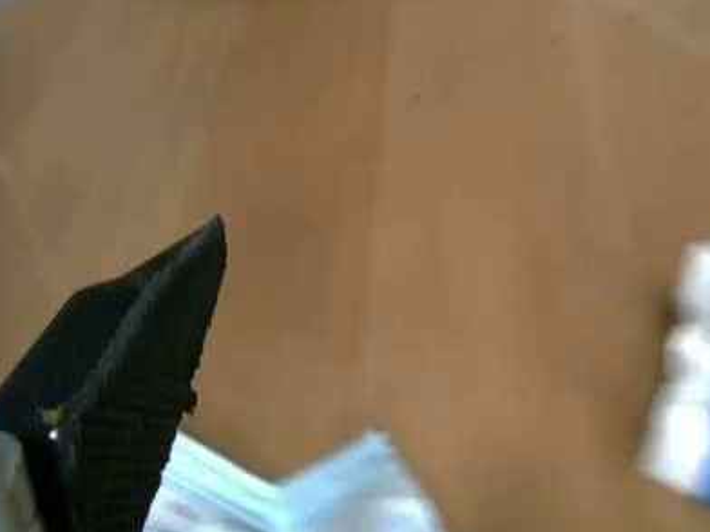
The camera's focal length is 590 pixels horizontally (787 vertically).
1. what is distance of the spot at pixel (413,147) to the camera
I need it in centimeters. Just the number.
39.9
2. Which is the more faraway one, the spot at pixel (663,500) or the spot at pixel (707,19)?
spot at pixel (707,19)
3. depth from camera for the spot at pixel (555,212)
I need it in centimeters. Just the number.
34.6
